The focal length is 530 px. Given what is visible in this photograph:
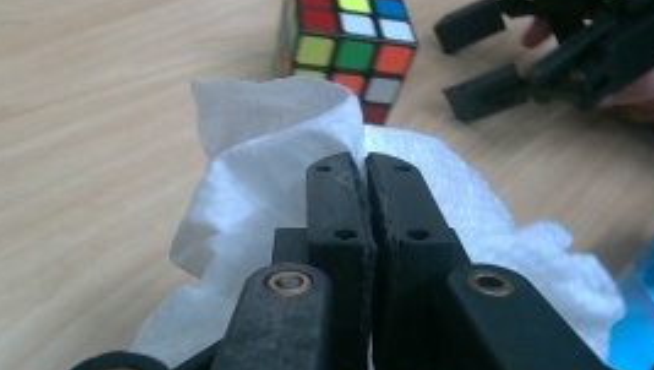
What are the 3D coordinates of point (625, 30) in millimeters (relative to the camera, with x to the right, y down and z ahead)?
(140, -73, 253)

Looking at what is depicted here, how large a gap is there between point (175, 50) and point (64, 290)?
148 millimetres

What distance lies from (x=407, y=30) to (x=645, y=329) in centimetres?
15.3

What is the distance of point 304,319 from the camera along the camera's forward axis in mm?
66

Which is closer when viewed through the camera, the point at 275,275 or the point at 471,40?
the point at 275,275

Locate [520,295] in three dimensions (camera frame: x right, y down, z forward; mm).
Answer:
(25, 14, 70)

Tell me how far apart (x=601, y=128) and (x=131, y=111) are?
0.900 ft

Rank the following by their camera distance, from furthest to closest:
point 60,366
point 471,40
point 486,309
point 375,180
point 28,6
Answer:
point 471,40 → point 28,6 → point 60,366 → point 375,180 → point 486,309

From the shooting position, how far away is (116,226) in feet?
0.698

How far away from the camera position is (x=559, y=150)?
30.8 cm

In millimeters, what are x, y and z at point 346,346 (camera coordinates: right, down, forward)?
(3, 25, 82)

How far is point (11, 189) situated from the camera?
21.1 cm

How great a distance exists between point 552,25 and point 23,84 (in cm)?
29.5

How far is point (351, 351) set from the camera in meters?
0.082

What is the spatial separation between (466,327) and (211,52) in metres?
0.258

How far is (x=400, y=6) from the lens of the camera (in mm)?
258

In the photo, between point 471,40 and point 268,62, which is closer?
point 268,62

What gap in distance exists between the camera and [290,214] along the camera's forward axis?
0.128 meters

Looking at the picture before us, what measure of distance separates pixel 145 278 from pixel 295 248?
131mm

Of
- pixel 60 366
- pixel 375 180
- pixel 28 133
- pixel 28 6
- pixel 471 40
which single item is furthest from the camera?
pixel 471 40

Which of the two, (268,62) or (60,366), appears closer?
(60,366)

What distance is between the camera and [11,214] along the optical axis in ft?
0.672

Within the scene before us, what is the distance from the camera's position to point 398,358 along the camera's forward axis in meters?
0.083
